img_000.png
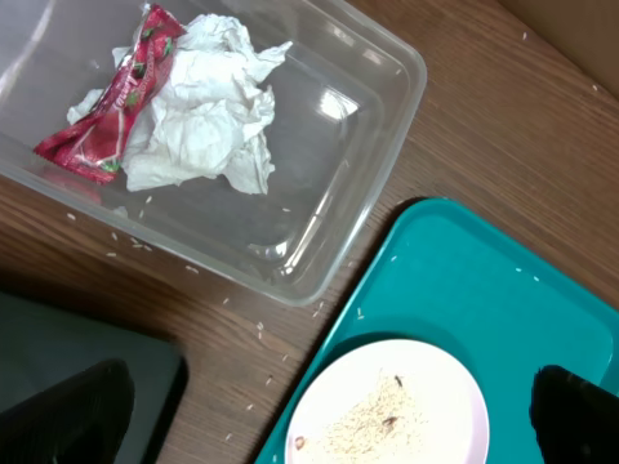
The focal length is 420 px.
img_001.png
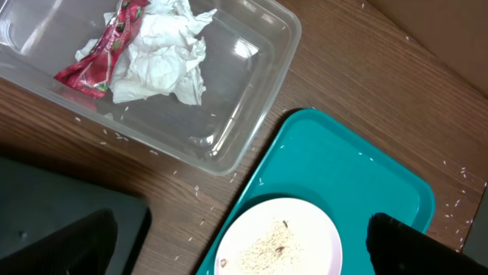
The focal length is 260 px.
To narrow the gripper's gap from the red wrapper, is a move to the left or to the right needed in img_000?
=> Left.
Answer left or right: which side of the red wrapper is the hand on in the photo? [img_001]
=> Right.
